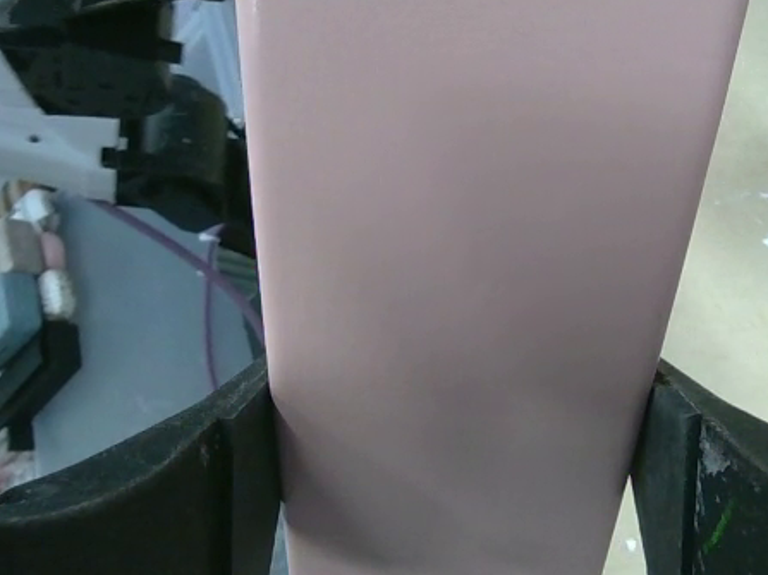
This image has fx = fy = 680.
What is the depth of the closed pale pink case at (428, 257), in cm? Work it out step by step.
True size ≈ 6.4 cm
Opposite edges: (260, 257), (684, 257)
Size in the image = 684 − 260 = 424 px
Distance = focal length × true size / size in the image = 680 × 6.4 / 424 = 10.3 cm
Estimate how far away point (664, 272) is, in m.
0.103
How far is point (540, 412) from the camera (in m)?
0.113
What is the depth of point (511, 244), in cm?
9.9
